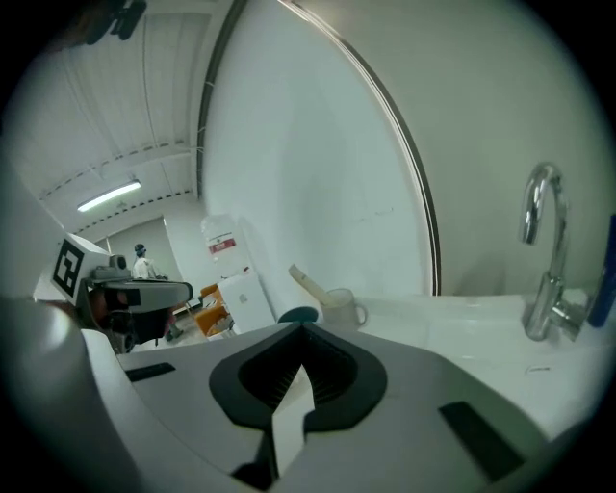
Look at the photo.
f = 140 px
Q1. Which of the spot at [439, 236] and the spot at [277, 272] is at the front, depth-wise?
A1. spot at [439, 236]

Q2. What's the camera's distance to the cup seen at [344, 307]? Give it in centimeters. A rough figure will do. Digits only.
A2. 29

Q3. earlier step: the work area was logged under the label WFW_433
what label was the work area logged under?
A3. WFW_433

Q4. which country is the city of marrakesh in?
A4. marrakesh is in morocco.

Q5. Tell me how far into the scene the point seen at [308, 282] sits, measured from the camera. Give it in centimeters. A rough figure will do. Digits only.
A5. 33

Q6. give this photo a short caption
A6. gripper's view of a washing area

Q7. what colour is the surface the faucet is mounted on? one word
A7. white

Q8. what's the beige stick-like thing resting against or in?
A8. the pale mug

